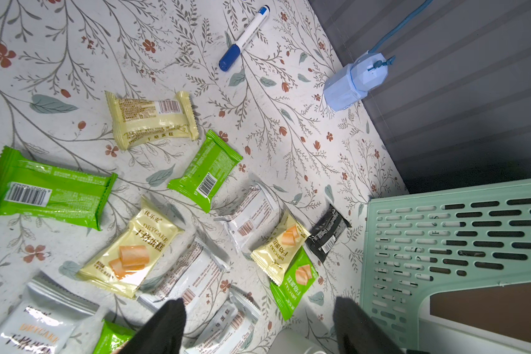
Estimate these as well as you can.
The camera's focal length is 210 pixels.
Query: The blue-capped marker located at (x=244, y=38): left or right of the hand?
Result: left
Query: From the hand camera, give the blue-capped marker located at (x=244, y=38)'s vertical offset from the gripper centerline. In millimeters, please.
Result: up: 132
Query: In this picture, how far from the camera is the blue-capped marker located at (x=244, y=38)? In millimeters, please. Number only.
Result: 310
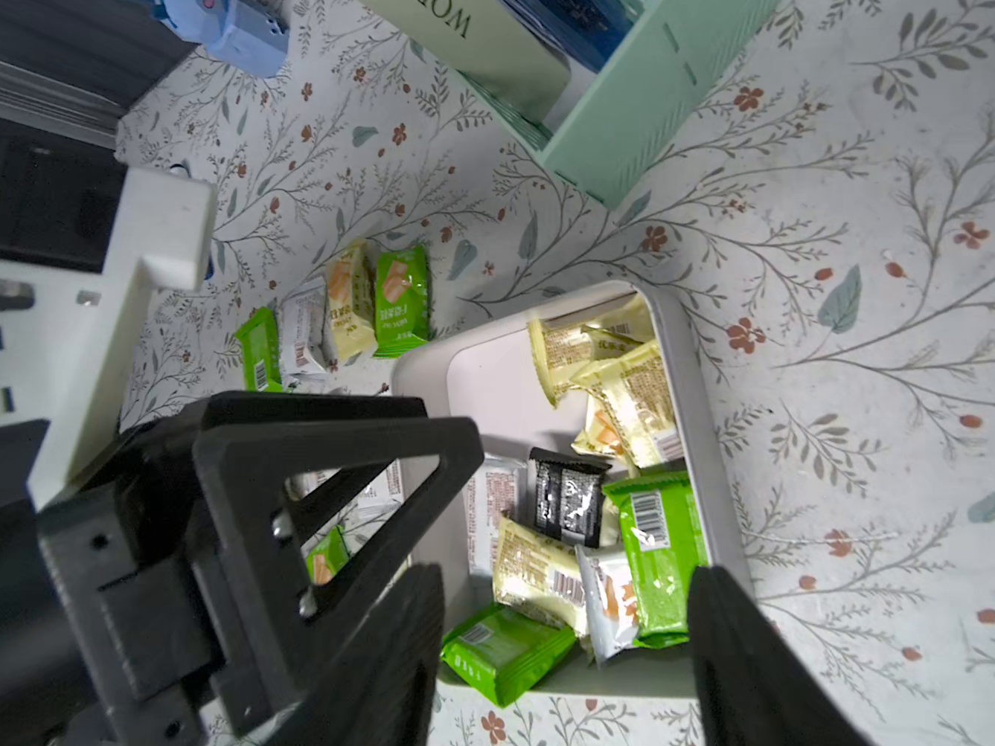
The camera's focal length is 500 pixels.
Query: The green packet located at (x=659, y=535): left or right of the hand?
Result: right
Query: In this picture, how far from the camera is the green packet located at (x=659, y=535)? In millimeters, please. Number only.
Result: 244
